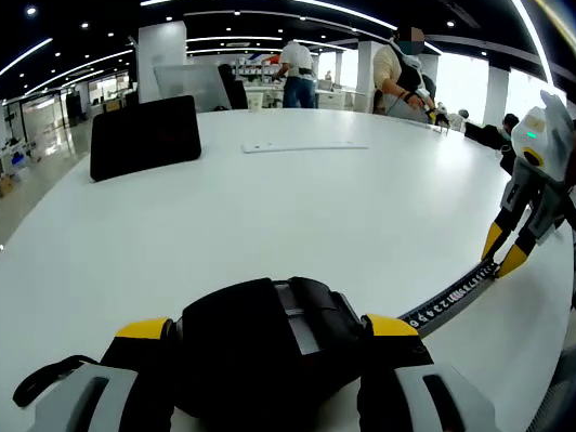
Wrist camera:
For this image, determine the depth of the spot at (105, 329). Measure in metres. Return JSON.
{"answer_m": 0.117}
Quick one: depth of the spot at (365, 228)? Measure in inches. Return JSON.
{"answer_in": 9.8}
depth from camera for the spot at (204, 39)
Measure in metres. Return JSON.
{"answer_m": 4.392}
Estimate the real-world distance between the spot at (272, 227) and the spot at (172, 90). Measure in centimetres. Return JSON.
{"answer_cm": 98.4}
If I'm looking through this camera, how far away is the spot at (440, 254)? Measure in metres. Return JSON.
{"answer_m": 0.216}
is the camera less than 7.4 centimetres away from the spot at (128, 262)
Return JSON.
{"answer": false}
